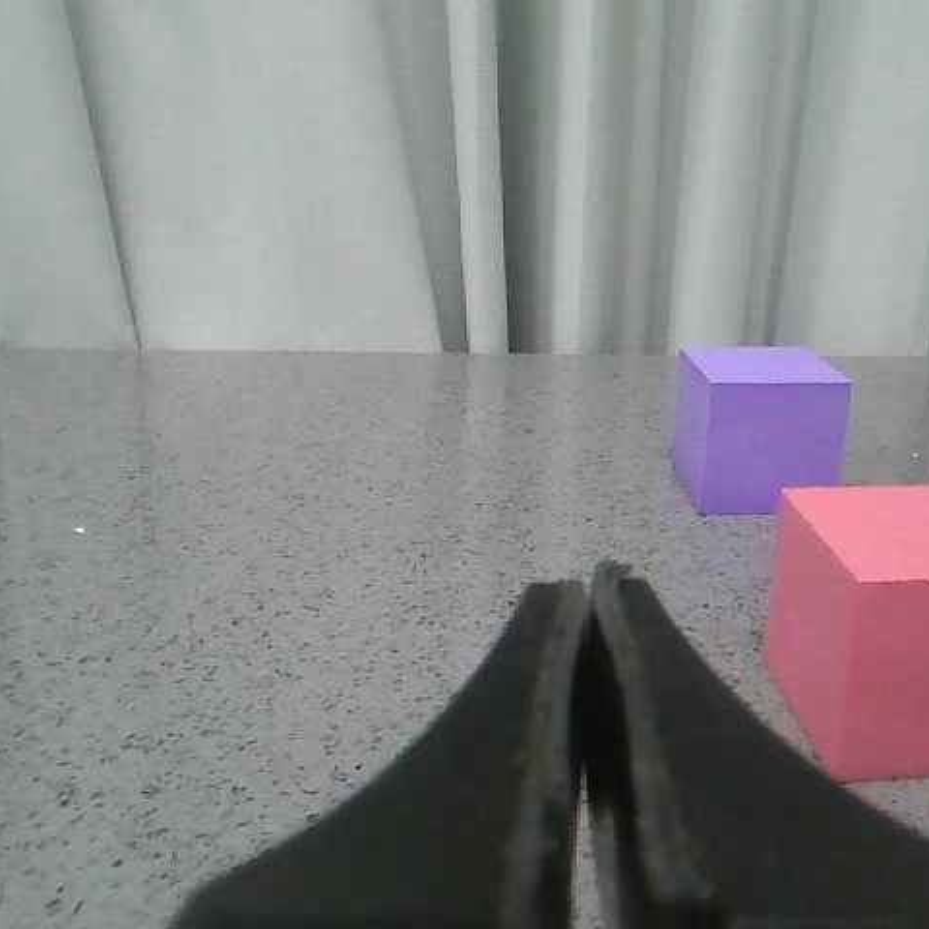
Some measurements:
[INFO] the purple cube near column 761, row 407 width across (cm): 8
